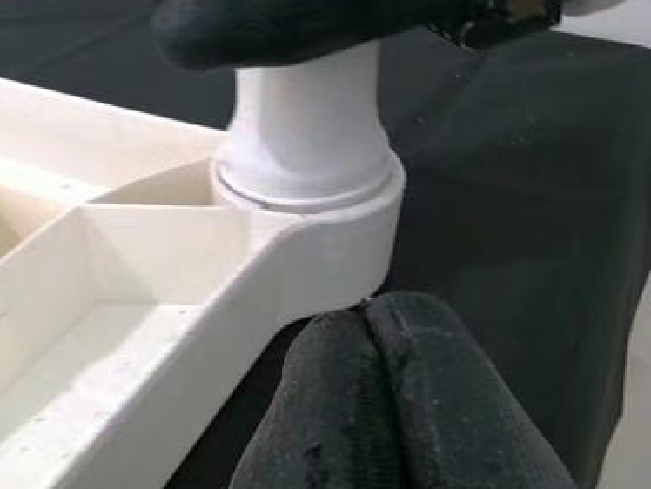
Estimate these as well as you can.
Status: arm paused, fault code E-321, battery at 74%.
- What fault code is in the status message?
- Fault code E-321
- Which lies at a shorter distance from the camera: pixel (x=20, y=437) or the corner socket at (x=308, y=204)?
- Pixel (x=20, y=437).
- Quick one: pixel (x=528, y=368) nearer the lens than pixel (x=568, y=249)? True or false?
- True.
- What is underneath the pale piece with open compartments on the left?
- A dark, cloth-like surface is underneath it.
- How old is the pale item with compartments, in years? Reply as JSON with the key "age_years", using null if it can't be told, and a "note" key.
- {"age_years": null, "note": "The age can't be told from the photo."}
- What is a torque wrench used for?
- It is used to tighten a bolt or nut to a set amount of turning force.
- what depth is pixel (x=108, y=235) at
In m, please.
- 0.222 meters.
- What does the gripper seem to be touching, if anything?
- Its upper dark finger seems to be against the top of an upright round white post.
